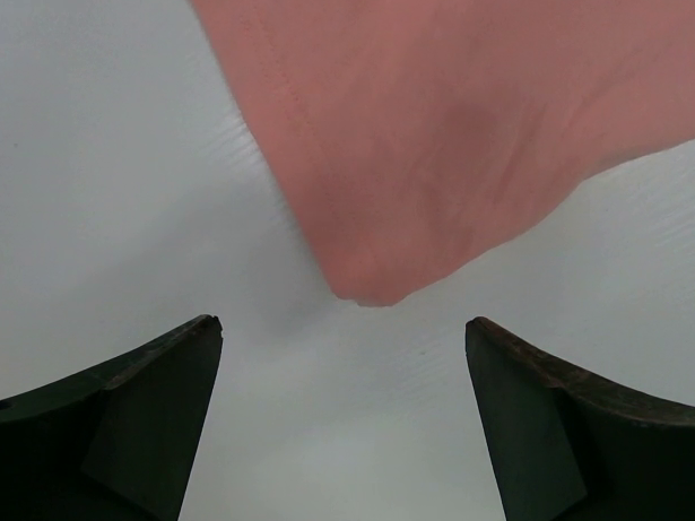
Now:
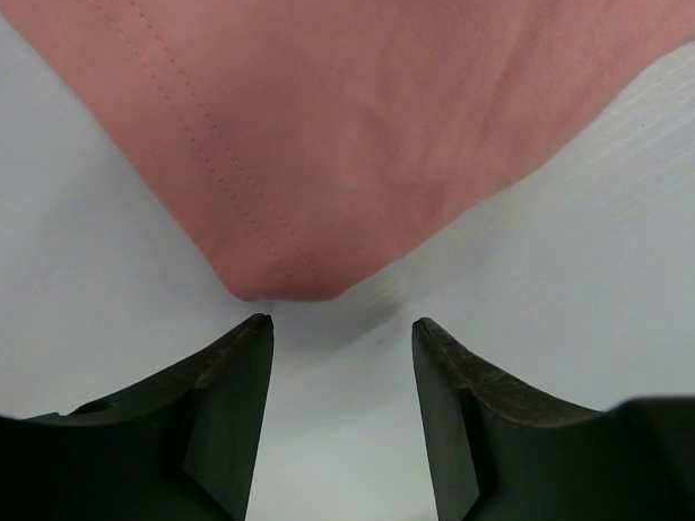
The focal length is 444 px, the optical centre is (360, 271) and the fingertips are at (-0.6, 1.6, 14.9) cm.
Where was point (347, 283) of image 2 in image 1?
[405, 294]
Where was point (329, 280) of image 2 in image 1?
[393, 291]
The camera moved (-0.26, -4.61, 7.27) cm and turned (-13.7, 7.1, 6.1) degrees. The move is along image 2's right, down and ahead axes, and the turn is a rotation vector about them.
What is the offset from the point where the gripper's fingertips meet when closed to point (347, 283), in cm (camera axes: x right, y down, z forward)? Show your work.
Match in image 1: (405, 294)
Lens distortion: small
With the camera's turn undone = (405, 294) rotated by (13.7, -7.1, -6.1) degrees = (346, 185)
Shift in y = 185 − 283 = -98 px
Pixels from centre = 185 − 271 = -86 px
Depth = (focal length × move down − pixels from centre × move ahead) ÷ shift = (444 × (-4.61) − (-86) × 7.27) ÷ (-98) = (-2046.84 − (-625.22)) ÷ (-98) = -1421.62 ÷ (-98) = 14.5 cm
Right of the camera = (x − centre x) × depth ÷ focal length = (347 − 360) × 14.5 ÷ 444 = -0.4 cm
Down from the camera = (y − centre y) × depth ÷ focal length = (283 − 271) × 14.5 ÷ 444 = 0.4 cm
Offset = (right, down, depth) − fingertips = (-0.4, 0.4, 14.5) − (-0.6, 1.6, 14.9) = (0.2, -1.2, -0.4) cm
Would the fingertips close on that exact spot? maybe
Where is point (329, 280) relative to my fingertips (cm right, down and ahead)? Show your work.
Match in image 1: (393, 291)
Lens distortion: small
With the camera's turn undone = (393, 291) rotated by (13.7, -7.1, -6.1) degrees = (334, 183)
Shift in y = 183 − 280 = -97 px
Pixels from centre = 183 − 271 = -88 px
Depth = (focal length × move down − pixels from centre × move ahead) ÷ shift = (444 × (-4.61) − (-88) × 7.27) ÷ (-97) = (-2046.84 − (-639.76)) ÷ (-97) = -1407.08 ÷ (-97) = 14.5 cm
Right of the camera = (x − centre x) × depth ÷ focal length = (329 − 360) × 14.5 ÷ 444 = -1.0 cm
Down from the camera = (y − centre y) × depth ÷ focal length = (280 − 271) × 14.5 ÷ 444 = 0.3 cm
Offset = (right, down, depth) − fingertips = (-1.0, 0.3, 14.5) − (-0.6, 1.6, 14.9) = (-0.4, -1.3, -0.4) cm
Would the fingertips close on that exact spot? maybe
